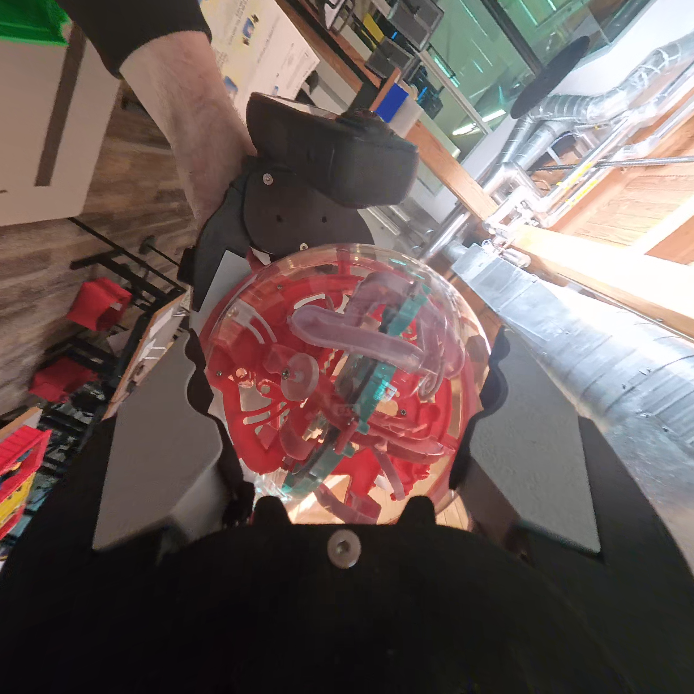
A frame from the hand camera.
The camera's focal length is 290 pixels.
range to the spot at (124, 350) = 2.62 m.
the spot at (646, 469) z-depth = 0.91 m.
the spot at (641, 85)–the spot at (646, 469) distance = 3.12 m.
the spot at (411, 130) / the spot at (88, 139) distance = 2.59 m.
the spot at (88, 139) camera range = 0.86 m.
